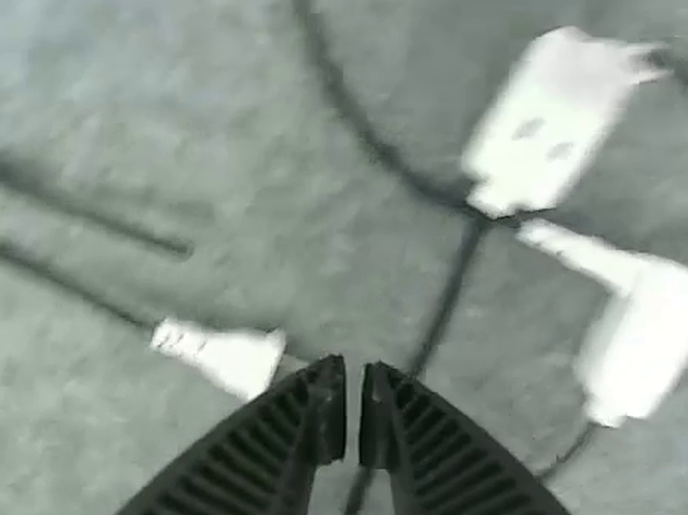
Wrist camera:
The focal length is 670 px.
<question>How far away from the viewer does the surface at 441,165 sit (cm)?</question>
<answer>I'd say 22.0 cm.</answer>
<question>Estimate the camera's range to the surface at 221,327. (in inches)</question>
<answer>It's 9.2 in away.</answer>
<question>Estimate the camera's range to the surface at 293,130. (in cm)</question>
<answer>It's roughly 22.1 cm from the lens.</answer>
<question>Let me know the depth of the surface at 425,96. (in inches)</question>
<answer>Looks like 8.5 in.</answer>
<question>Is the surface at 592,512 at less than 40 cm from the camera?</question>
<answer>yes</answer>
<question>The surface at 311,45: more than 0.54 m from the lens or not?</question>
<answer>no</answer>
